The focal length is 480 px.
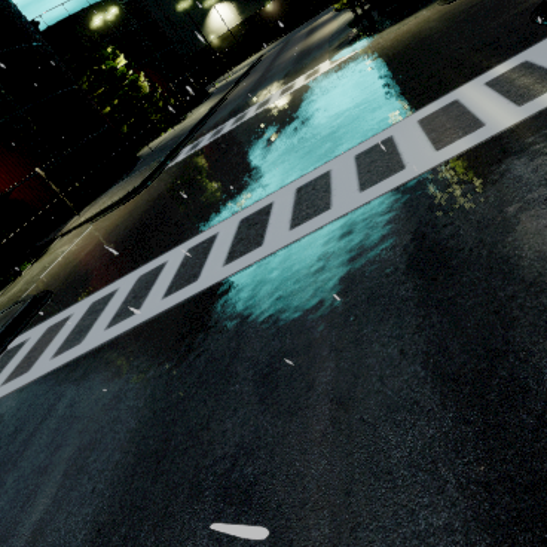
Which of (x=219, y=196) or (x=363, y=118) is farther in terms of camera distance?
(x=219, y=196)

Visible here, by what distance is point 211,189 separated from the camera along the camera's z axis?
14.1 meters

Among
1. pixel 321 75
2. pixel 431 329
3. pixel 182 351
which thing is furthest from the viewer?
pixel 321 75

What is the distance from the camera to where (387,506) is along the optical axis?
345 centimetres

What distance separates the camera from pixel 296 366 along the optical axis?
17.2 feet

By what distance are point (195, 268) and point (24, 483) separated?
4.11m

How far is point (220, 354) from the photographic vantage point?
6.40 m

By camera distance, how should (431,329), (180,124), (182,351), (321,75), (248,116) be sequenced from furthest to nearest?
(180,124) > (248,116) > (321,75) > (182,351) > (431,329)

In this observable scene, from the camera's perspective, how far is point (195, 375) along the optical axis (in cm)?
639

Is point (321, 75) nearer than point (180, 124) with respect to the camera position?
Yes

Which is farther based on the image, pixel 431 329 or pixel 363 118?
pixel 363 118

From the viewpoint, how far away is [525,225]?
4.61 m

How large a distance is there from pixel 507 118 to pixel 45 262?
18662 mm

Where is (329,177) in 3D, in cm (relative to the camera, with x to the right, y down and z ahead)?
(110, -189, 910)

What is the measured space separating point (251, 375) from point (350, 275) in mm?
1636

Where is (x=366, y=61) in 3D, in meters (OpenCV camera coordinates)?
(3.40, -7.81, 16.35)

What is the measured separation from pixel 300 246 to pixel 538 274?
394 centimetres

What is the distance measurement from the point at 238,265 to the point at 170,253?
3501 millimetres

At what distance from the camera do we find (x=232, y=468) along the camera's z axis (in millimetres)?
4696

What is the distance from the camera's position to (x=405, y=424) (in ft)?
12.6

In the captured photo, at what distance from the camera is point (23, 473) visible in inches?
283

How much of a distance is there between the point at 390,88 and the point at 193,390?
916 cm

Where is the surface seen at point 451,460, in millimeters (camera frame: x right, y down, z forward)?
(1231, 1260, 3380)
